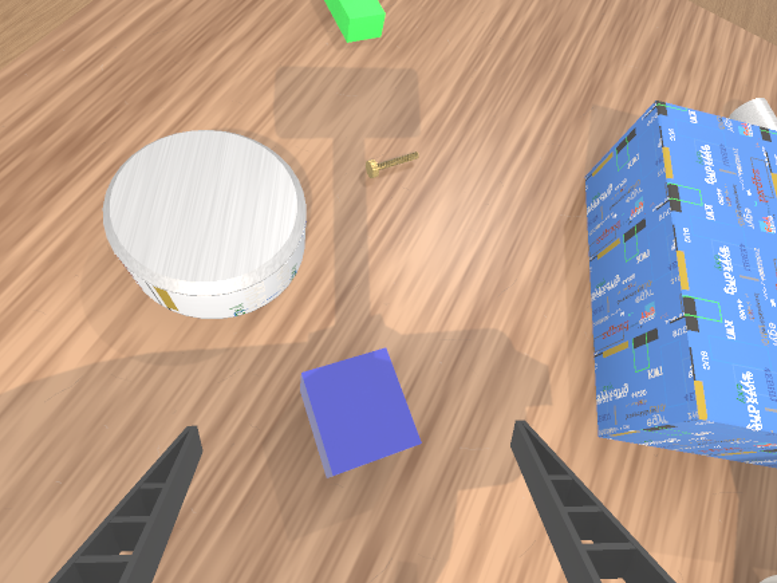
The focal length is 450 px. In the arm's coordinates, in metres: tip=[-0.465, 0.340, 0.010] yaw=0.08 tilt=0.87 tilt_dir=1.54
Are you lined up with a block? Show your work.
Block: pixel (357, 412)
Spot straight below the gripper: (350, 442)
Gap right in the picture ≈ 0.003 m
Gap up in the picture ≈ 0.012 m
Picture right, in the arm's axes = (cos(yaw), sin(yaw)) = (cos(0.08), sin(0.08)) = (0.997, 0.080)
Picture up, in the arm's axes = (-sin(yaw), cos(yaw)) = (-0.080, 0.997)
Move = gap right · picture right + gap up · picture up = 0.003 · (0.997, 0.080) + 0.012 · (-0.080, 0.997) = (0.002, 0.012) m
Target = tip + move = (-0.465, 0.340) + (0.002, 0.012) = (-0.463, 0.352) m
Distance to move = √(0.002² + 0.012²) = 0.012 m
Lined up (within 0.02 m)? 0.012 < 0.02, so yes
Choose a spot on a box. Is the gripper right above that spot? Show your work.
Box: pixel (695, 287)
Spot straight below the gripper: (350, 442)
Gap right in the picture ≈ 0.141 m
Gap up in the picture ≈ 0.060 m
Picture right, in the arm's axes = (cos(yaw), sin(yaw)) = (cos(0.08), sin(0.08)) = (0.997, 0.080)
Picture up, in the arm's axes = (-sin(yaw), cos(yaw)) = (-0.080, 0.997)
Move = gap right · picture right + gap up · picture up = 0.141 · (0.997, 0.080) + 0.060 · (-0.080, 0.997) = (0.136, 0.071) m
Target = tip + move = (-0.465, 0.340) + (0.136, 0.071) = (-0.329, 0.411) m
Distance to move = √(0.136² + 0.071²) = 0.153 m
Lined up (within 0.02 m)? 0.153 ≥ 0.02, so no
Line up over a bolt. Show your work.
Bolt: pixel (375, 169)
Spot straight below the gripper: (350, 442)
Gap right in the picture ≈ 0.018 m
Gap up in the picture ≈ 0.148 m
Picture right, in the arm's axes = (cos(yaw), sin(yaw)) = (cos(0.08), sin(0.08)) = (0.997, 0.080)
Picture up, in the arm's axes = (-sin(yaw), cos(yaw)) = (-0.080, 0.997)
Move = gap right · picture right + gap up · picture up = 0.018 · (0.997, 0.080) + 0.148 · (-0.080, 0.997) = (0.006, 0.149) m
Target = tip + move = (-0.465, 0.340) + (0.006, 0.149) = (-0.459, 0.489) m
Distance to move = √(0.006² + 0.149²) = 0.149 m
Lined up before moving (within 0.02 m)? 0.149 ≥ 0.02, so no
